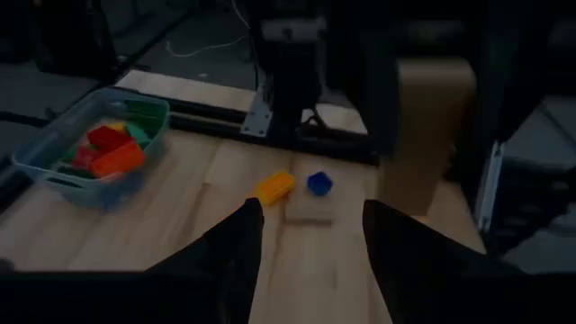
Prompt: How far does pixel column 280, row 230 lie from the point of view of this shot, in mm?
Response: Roughly 444 mm

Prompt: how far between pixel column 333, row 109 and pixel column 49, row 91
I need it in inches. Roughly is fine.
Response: Roughly 86 in

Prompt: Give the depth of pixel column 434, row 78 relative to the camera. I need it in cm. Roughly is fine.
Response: Roughly 10 cm

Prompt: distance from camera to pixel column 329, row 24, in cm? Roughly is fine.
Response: Roughly 14 cm

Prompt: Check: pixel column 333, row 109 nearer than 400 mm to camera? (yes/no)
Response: No

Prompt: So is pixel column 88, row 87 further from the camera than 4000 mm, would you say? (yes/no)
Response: No

